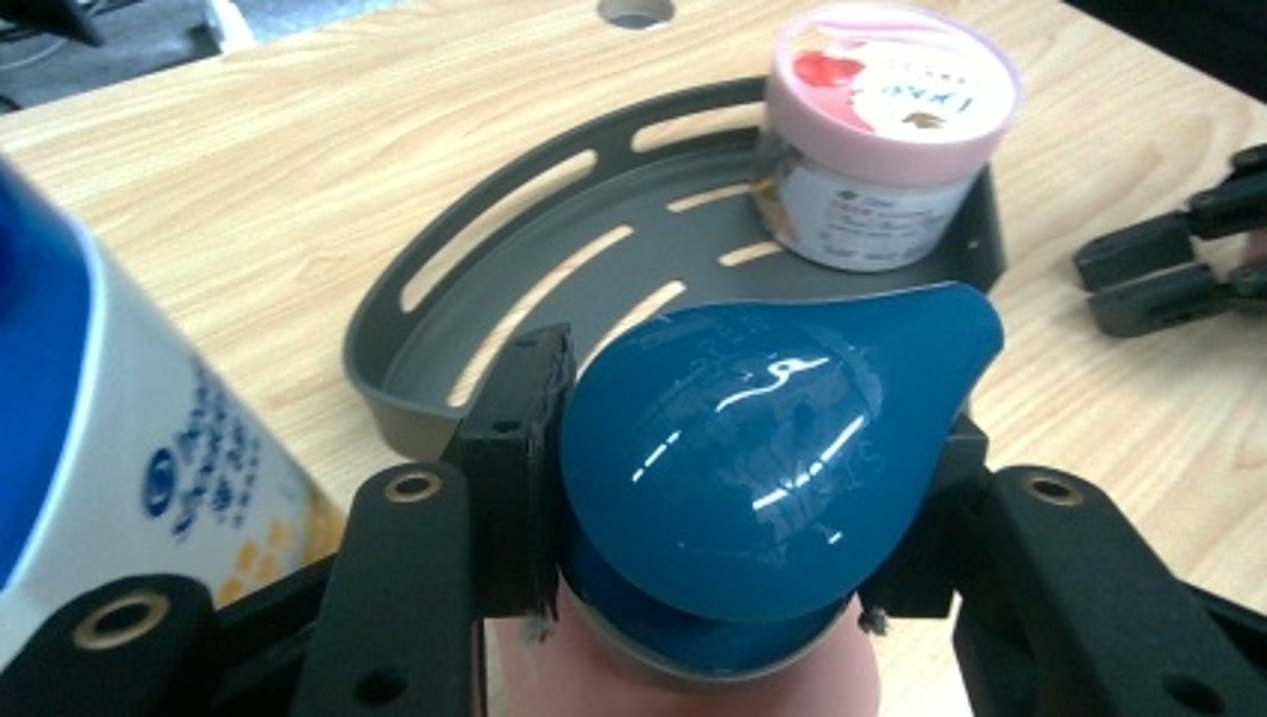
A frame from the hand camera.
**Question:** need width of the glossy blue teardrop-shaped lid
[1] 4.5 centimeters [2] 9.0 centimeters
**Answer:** [1]

